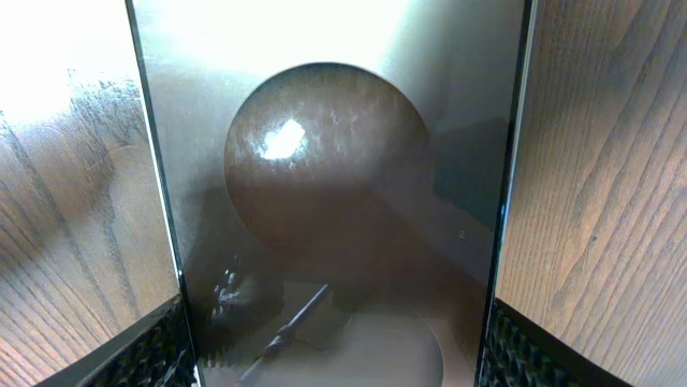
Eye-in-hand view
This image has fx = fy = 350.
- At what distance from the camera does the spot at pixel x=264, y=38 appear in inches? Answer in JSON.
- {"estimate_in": 2.7}
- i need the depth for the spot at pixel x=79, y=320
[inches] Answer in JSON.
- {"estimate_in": 7.6}
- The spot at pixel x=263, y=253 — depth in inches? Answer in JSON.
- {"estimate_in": 3.3}
